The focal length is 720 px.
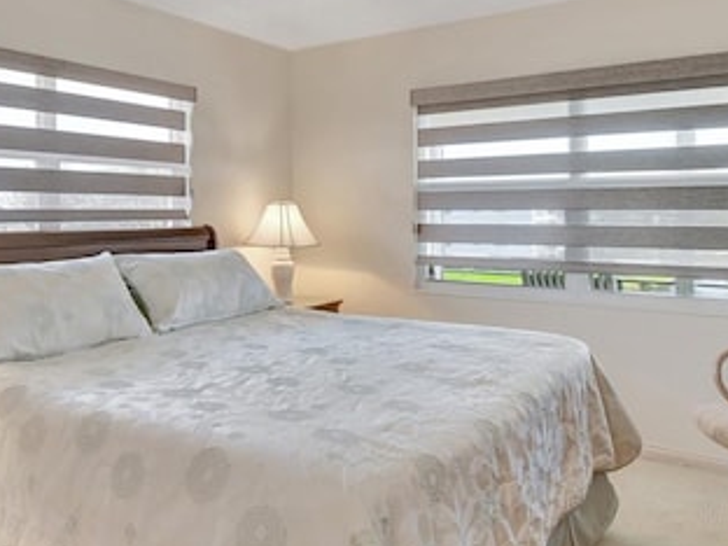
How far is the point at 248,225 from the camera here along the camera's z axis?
4.55 metres

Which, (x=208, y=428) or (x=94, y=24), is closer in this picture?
(x=208, y=428)

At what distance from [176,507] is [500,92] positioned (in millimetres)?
3257

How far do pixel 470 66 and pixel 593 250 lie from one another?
48.8 inches

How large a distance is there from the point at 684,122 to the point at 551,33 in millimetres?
812

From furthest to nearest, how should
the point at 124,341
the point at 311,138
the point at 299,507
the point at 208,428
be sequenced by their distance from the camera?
the point at 311,138
the point at 124,341
the point at 208,428
the point at 299,507

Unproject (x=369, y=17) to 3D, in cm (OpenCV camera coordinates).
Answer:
(2, -148, 414)

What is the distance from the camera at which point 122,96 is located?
3.60 metres

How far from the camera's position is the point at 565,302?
13.7 feet

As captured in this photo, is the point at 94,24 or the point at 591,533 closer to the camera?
the point at 591,533

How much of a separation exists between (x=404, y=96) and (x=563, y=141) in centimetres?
97

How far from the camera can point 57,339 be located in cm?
245

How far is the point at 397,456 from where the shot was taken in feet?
5.23

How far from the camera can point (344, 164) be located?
15.6 ft

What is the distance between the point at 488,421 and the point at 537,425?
12.8 inches

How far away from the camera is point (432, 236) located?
14.7 feet

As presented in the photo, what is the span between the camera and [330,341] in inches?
112

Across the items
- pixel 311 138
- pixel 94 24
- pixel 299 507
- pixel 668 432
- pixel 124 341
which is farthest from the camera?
pixel 311 138

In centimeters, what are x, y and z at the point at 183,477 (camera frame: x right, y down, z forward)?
(-40, 45, 156)

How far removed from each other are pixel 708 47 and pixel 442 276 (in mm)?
1805

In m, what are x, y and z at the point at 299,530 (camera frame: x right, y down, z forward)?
(-0.13, 0.49, 1.39)

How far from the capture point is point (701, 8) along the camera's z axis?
3.75 m
